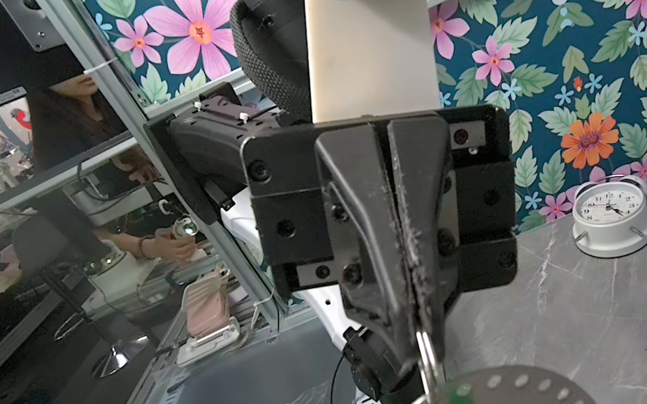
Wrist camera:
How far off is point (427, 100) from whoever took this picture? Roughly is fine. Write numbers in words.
Seventeen centimetres
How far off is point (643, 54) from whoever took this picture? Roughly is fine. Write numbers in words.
Sixty-two centimetres
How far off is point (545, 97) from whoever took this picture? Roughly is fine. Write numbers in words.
Sixty-seven centimetres
